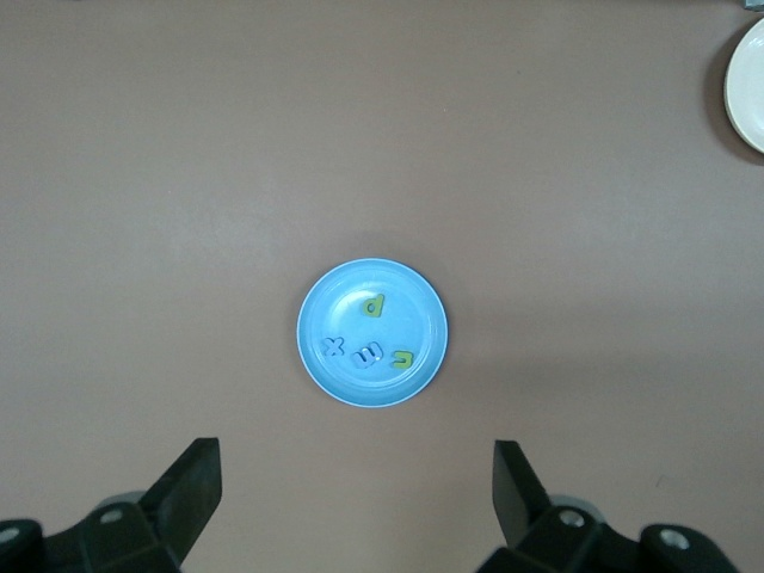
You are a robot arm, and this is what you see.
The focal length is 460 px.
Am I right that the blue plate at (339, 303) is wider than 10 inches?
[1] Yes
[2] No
2
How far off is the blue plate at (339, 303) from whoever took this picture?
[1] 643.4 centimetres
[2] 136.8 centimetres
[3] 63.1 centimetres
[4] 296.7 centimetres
3
